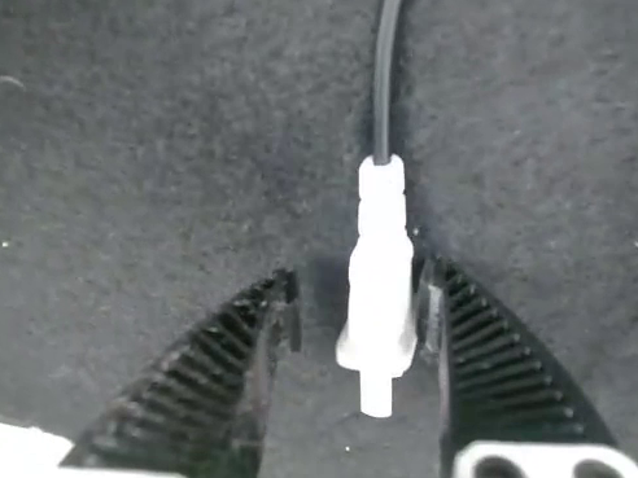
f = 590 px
i need the depth for the small white two-prong plug at (380, 280)
Measure in m. Just the number. 0.11
Range to pixel (459, 380), in m? Just the number. 0.09
For this image, determine the depth of pixel (274, 439). Measure in m. Just the number. 0.17
Between pixel (87, 416) and pixel (39, 213), which is at greater depth? pixel (87, 416)
